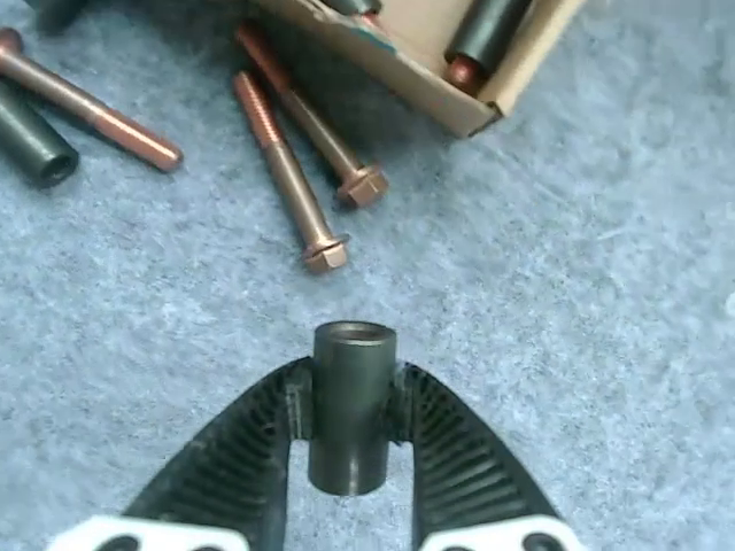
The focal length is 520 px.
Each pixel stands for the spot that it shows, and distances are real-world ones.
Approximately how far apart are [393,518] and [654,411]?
107 millimetres

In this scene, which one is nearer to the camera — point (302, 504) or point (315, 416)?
point (315, 416)

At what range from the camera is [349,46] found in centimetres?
15.3

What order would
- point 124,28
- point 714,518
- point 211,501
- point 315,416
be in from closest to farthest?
point 211,501 < point 315,416 < point 124,28 < point 714,518

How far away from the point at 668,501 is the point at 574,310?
0.09 metres

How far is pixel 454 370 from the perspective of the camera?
0.19m

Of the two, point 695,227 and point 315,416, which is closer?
point 315,416

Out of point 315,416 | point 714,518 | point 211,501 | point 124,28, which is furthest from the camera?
point 714,518

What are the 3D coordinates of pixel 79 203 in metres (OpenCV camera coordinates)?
(-0.107, -0.026, 0.185)

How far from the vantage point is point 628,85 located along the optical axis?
0.18 meters

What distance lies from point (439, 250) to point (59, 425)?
0.511ft

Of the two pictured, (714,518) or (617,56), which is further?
(714,518)

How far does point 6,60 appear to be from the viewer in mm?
167

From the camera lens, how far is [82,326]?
19.0 centimetres

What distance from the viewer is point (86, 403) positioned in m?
0.19

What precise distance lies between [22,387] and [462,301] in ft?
0.54

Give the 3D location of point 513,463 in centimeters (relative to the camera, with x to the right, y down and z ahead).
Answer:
(2.3, 3.2, 8.8)

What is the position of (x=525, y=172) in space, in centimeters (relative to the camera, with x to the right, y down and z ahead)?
(5.2, -3.7, 18.6)

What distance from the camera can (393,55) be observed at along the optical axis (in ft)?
0.43

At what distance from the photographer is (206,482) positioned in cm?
8.2

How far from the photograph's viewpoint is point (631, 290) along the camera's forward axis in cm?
19.1

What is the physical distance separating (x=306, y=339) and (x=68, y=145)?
4.11 inches

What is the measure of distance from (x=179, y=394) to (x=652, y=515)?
187mm
